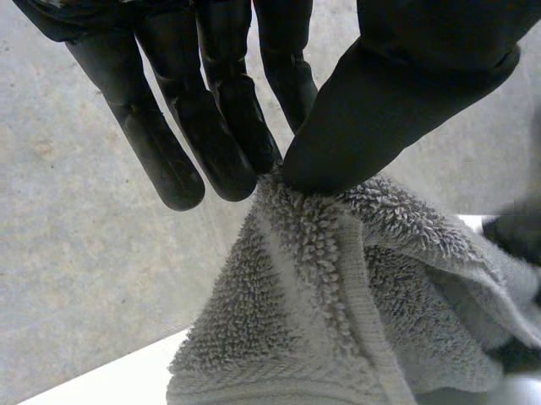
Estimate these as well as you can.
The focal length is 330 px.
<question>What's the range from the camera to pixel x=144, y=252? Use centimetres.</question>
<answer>64.3</answer>
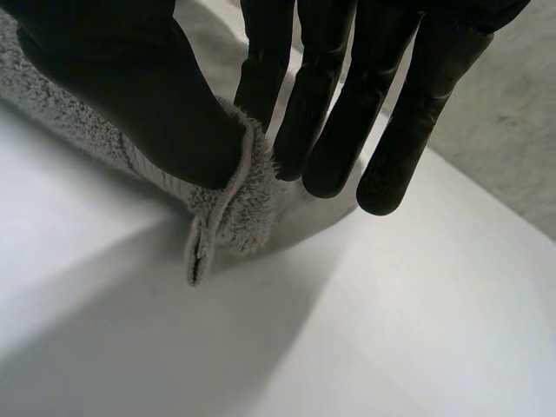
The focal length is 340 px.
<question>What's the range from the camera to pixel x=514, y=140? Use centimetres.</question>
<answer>56.7</answer>
